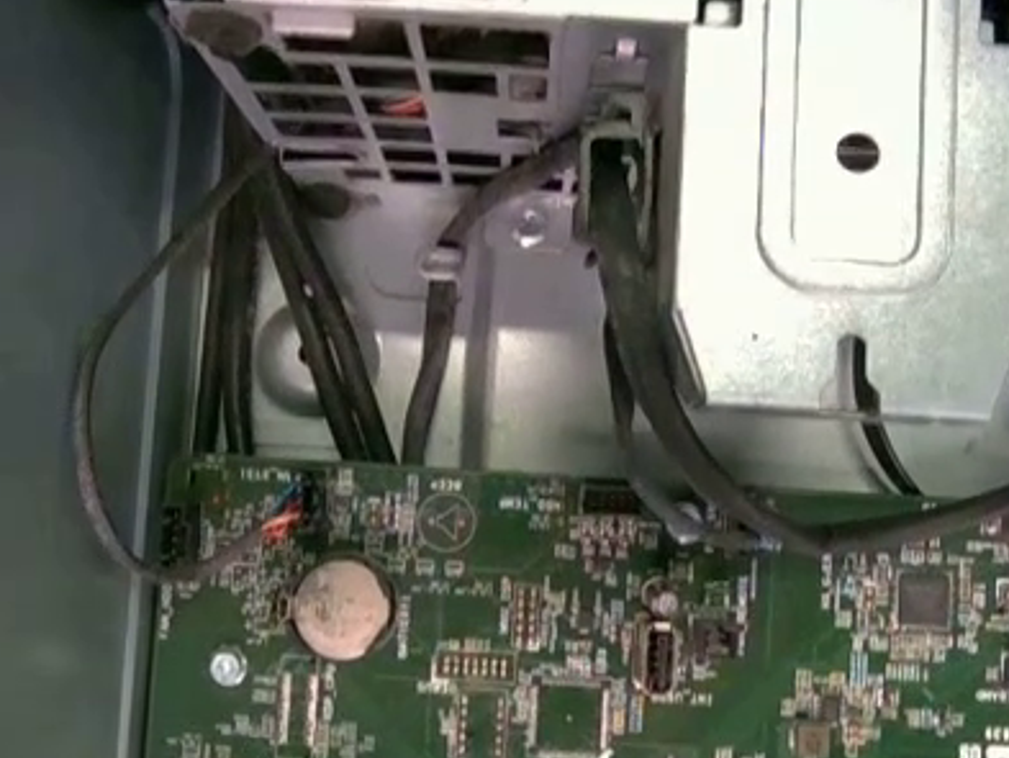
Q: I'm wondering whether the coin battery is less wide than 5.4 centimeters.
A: Yes.
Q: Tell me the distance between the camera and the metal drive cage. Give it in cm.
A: 13.8 centimeters.
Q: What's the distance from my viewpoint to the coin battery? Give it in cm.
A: 20.8 centimeters.
